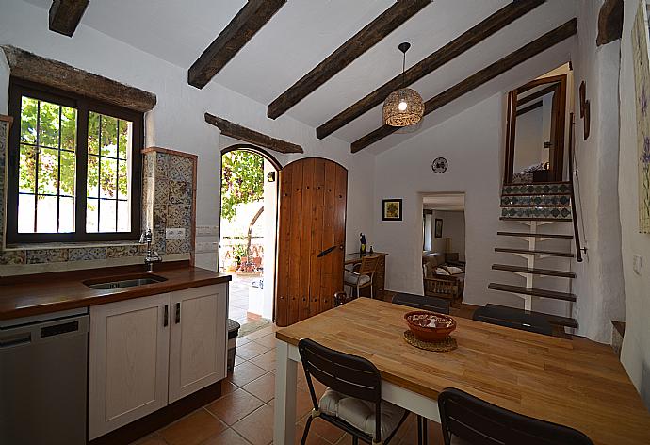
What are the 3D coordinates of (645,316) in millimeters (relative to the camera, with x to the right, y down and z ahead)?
(1262, 369, 1204)

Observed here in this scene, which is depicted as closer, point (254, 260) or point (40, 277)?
point (40, 277)

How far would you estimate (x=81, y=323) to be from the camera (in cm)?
162

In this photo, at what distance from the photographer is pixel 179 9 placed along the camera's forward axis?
2.19 m

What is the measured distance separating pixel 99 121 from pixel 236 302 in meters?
3.45

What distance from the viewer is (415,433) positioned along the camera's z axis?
2.04m

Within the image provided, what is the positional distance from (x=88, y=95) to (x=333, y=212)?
110 inches

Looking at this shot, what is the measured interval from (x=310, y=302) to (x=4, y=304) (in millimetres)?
2930

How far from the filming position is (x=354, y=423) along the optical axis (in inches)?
56.8

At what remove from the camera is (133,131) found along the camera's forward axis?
2.54m

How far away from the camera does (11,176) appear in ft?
6.42

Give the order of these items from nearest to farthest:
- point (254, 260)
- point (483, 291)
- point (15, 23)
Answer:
point (15, 23) → point (483, 291) → point (254, 260)

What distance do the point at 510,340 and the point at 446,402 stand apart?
2.48ft

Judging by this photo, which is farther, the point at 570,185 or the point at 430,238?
the point at 430,238

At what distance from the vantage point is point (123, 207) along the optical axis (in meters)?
2.54

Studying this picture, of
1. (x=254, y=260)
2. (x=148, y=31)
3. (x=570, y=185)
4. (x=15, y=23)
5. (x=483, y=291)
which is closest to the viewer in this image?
(x=15, y=23)

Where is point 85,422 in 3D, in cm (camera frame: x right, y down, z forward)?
(-129, 108, 165)

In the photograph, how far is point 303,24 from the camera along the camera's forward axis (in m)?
2.56

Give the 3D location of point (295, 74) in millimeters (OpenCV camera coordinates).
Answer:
(-309, -1533, 3184)

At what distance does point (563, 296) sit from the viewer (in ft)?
11.4

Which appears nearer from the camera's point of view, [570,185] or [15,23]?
[15,23]

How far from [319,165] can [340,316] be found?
99.9 inches

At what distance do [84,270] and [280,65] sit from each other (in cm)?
239
